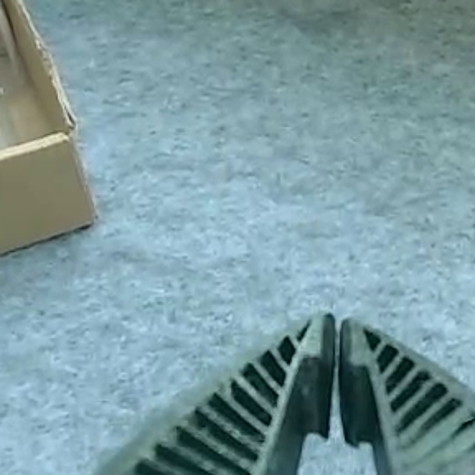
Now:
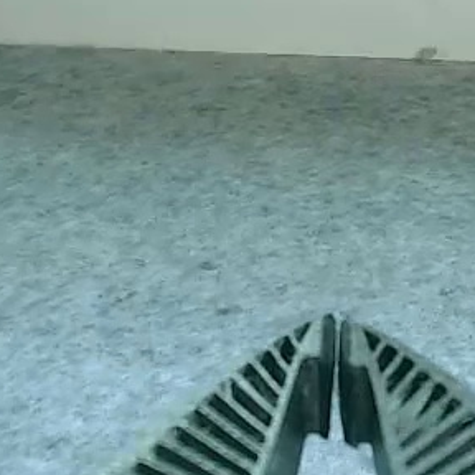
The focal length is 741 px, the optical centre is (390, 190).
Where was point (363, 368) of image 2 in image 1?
on the gripper
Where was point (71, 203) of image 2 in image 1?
[450, 114]
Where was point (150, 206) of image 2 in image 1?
out of view
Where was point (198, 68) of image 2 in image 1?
out of view
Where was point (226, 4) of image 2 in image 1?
out of view
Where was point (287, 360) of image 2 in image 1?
on the gripper
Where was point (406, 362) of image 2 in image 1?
on the gripper
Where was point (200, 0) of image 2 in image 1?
out of view
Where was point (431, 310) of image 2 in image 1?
out of view
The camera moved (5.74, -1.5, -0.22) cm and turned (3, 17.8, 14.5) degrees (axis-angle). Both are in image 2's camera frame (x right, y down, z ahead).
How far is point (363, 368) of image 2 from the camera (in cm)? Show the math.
Match in image 1: it moves with the camera, so can't triangulate
Estimated depth ≈ 11.3 cm
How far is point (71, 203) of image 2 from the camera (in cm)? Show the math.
Match in image 1: (450, 114)
Lens distortion: small
With the camera's turn undone = (450, 114) rotated by (-3, -17.8, -14.5) degrees = (203, 168)
Disparity in x = 203 - 71 = 132 px
Pixels from centre = 203 - 390 = -187 px
Depth = (focal length × move right - pixels from centre × move ahead) / disparity = (741 × 5.74 - (-187) × (-0.22)) / 132 = (4253.34 - 41.14) / 132 = 4212.2 / 132 = 31.9 cm
